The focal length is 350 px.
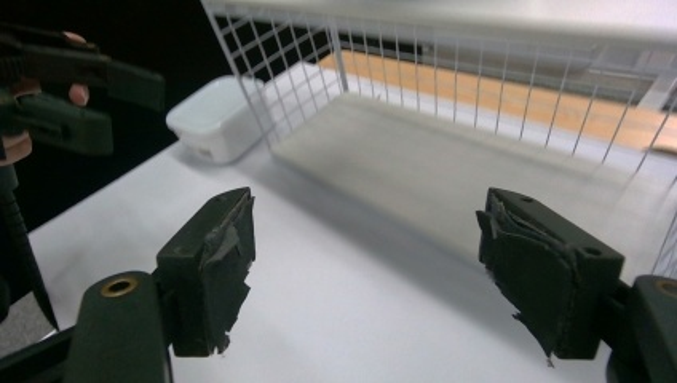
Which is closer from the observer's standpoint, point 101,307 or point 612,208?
point 101,307

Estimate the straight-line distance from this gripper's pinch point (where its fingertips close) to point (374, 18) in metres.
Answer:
0.14

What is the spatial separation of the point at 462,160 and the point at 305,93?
30.2cm

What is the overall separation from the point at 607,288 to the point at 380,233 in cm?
27.4

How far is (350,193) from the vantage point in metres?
0.37

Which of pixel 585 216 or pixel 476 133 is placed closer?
pixel 585 216

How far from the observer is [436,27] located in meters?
0.18

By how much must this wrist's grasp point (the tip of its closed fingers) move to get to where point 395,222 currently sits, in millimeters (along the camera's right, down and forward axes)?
(47, 24, 226)

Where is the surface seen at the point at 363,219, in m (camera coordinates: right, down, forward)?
(0.026, 0.029, 0.357)

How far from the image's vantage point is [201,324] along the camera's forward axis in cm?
6.4

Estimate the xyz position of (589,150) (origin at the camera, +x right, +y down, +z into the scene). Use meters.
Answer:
(0.253, -0.040, 0.346)

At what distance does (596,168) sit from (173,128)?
0.49 meters

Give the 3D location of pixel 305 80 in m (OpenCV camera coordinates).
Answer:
(-0.055, -0.190, 0.595)

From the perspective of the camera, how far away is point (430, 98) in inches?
18.00

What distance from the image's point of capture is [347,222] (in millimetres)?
359

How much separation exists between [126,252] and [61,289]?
2.94 inches

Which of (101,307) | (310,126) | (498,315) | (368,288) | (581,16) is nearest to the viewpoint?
(101,307)

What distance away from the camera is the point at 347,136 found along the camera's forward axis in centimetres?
43.3

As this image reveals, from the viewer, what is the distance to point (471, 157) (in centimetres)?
36.1

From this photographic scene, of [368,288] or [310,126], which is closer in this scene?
[368,288]

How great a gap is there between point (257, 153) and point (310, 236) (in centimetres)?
17.5

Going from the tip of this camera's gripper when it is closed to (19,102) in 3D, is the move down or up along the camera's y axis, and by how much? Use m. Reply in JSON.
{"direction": "up", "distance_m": 0.055}

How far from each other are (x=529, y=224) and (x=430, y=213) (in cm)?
24.7

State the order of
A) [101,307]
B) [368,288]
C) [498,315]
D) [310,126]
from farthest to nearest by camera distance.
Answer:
[310,126], [368,288], [498,315], [101,307]

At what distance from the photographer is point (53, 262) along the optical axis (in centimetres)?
41.3

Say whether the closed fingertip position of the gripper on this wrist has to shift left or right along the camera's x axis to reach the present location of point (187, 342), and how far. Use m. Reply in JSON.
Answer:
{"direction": "left", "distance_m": 0.038}

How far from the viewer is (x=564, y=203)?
11.72 inches
